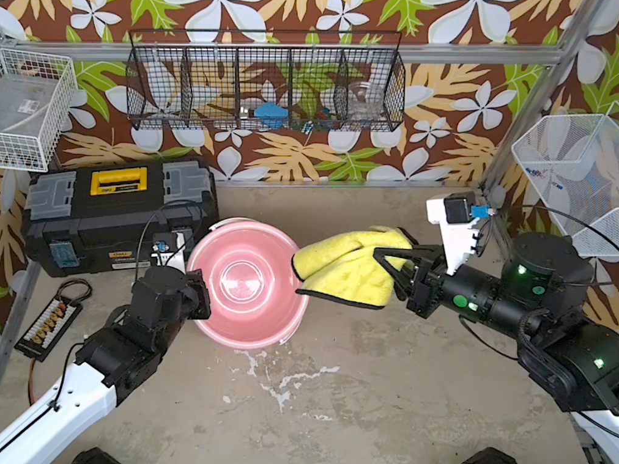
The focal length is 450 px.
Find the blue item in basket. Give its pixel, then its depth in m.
(271, 114), 0.962 m
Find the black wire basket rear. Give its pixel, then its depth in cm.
(239, 79), 98.7 cm
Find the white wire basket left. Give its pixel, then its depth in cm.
(9, 108), 87.0 cm
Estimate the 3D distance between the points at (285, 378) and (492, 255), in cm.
60.2
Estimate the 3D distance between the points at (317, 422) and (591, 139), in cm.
76.7
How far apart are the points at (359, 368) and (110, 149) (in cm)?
81.8
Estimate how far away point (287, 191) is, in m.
1.23
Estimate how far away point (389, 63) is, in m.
0.95
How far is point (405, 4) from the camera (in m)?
0.89
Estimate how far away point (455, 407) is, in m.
0.86
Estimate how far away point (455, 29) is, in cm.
93.2
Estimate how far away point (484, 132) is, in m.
1.15
